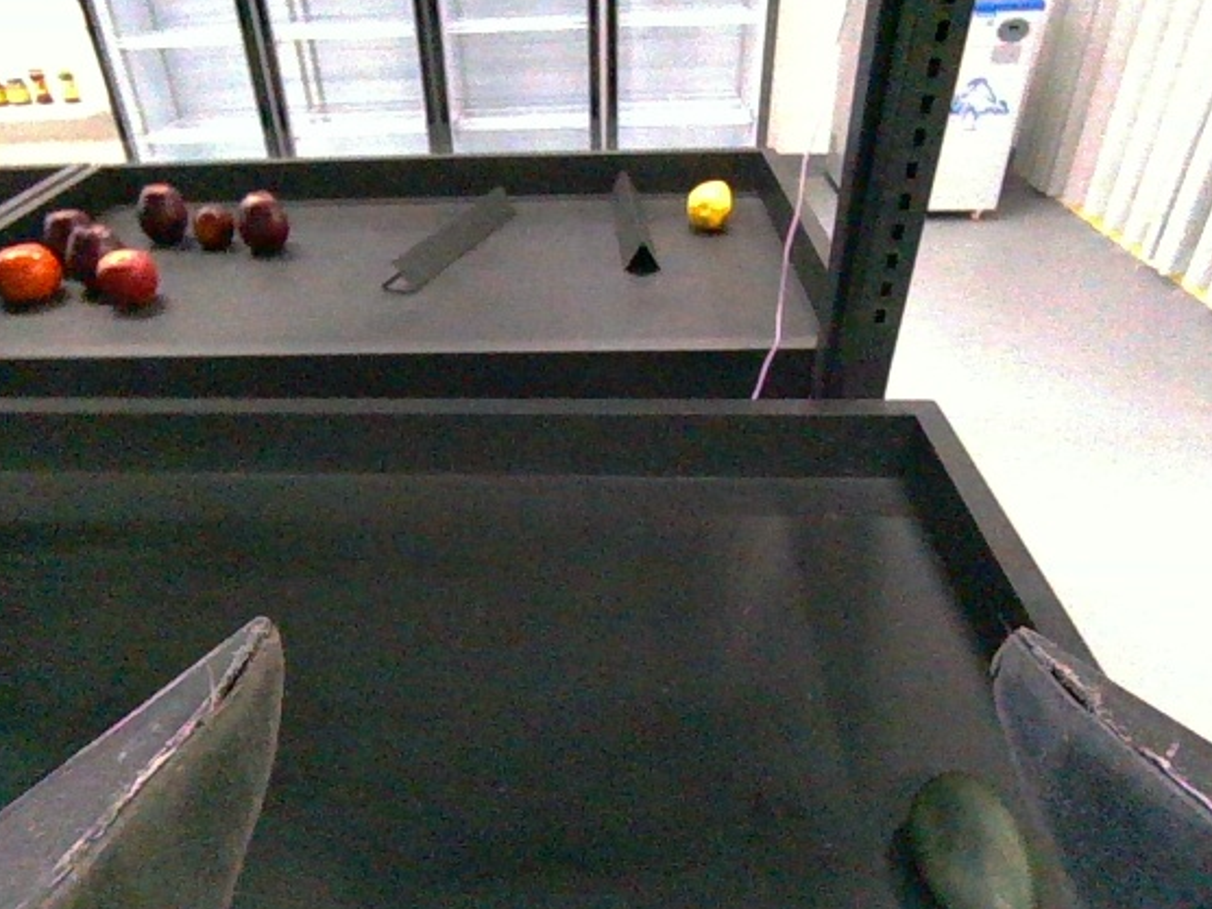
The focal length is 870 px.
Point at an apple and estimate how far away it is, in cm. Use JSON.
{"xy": [162, 205], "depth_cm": 128.6}
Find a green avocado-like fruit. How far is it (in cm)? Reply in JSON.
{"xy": [990, 877], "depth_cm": 44.0}
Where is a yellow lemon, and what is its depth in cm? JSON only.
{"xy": [709, 201], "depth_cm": 129.3}
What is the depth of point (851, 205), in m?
0.71
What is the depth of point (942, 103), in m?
0.63
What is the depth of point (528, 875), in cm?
48.8
